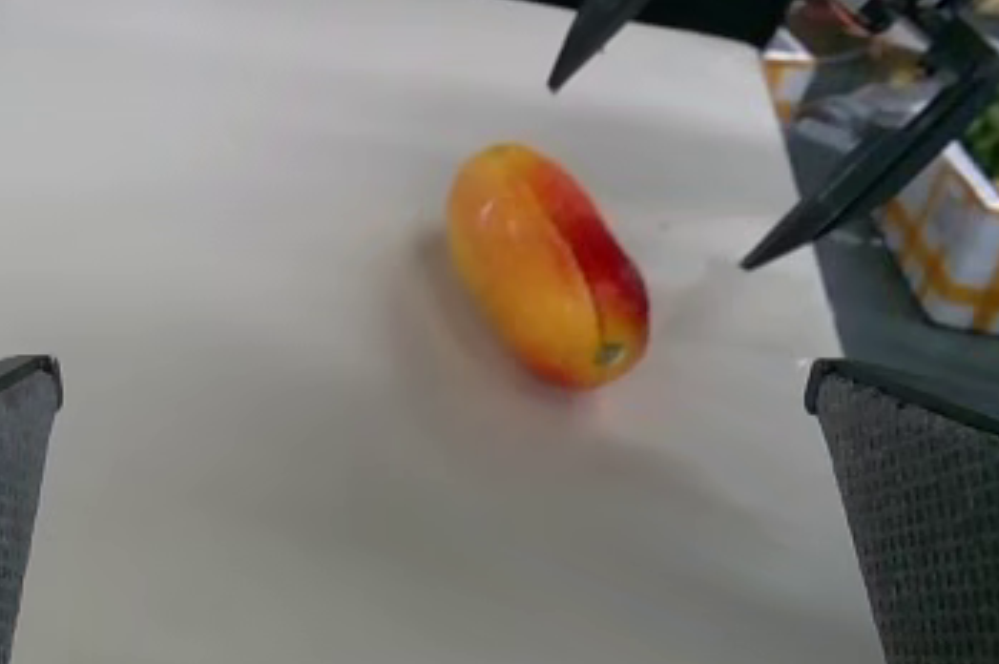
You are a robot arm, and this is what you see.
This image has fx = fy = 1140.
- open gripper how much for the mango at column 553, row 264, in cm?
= 4.3
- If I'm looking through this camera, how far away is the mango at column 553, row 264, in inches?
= 12.1
